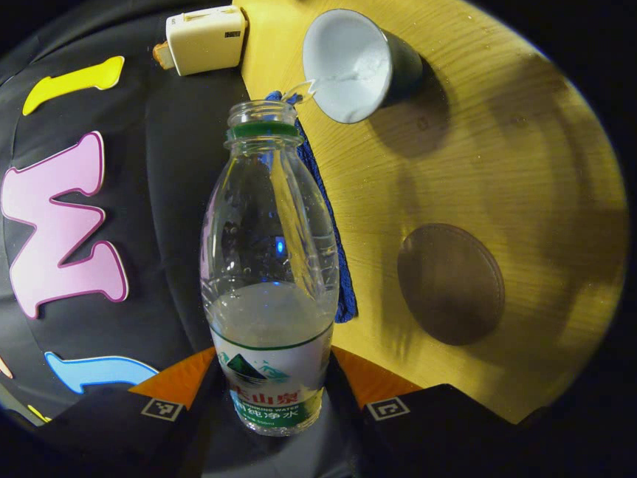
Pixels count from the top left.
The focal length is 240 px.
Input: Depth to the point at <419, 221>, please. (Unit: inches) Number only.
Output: 7.1
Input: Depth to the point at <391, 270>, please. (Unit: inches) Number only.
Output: 9.3
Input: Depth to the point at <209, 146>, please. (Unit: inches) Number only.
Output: 16.3
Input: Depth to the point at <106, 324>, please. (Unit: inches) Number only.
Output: 11.2
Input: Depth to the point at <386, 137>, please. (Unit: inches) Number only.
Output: 7.0
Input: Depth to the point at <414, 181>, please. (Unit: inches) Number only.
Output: 6.7
